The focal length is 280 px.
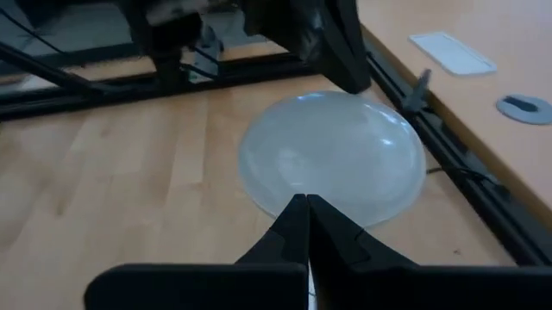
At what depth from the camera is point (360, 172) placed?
0.481 feet

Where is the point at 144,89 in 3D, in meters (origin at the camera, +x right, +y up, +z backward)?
(-0.244, 0.121, -0.509)

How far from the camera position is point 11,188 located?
38.2cm

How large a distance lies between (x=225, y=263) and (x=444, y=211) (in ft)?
0.780

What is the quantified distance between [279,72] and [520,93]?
1.300ft

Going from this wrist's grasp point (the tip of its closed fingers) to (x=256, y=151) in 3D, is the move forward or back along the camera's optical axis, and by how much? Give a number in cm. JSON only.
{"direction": "forward", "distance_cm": 4.4}

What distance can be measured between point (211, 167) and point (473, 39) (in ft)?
2.044

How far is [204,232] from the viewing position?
0.307m

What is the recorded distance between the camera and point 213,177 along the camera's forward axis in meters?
0.365

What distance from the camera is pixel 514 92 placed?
44.7cm

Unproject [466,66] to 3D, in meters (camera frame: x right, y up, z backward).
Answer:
(0.347, 0.166, -0.515)

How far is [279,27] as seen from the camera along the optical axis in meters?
0.173

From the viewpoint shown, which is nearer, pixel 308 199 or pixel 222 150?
pixel 308 199

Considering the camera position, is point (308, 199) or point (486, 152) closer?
point (308, 199)

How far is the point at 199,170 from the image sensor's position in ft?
1.236

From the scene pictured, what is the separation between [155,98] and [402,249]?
18.66 inches

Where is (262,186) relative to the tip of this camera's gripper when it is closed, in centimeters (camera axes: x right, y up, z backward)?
(-1.9, 0.3, -3.3)

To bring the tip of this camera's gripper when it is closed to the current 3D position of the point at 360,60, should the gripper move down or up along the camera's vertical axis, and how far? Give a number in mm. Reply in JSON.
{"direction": "up", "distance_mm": 73}

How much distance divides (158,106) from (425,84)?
449 millimetres

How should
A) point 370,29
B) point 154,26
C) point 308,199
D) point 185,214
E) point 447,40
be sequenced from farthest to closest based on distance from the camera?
1. point 370,29
2. point 447,40
3. point 185,214
4. point 154,26
5. point 308,199

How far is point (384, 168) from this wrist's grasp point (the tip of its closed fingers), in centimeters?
6.0

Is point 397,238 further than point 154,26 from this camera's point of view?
Yes

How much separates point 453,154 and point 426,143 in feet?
0.134

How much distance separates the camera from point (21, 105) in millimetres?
510

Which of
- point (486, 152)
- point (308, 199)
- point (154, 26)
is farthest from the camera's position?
point (486, 152)

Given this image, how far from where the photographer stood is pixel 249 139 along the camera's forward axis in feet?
0.522

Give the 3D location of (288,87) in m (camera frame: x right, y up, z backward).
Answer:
(0.018, 0.126, -0.514)
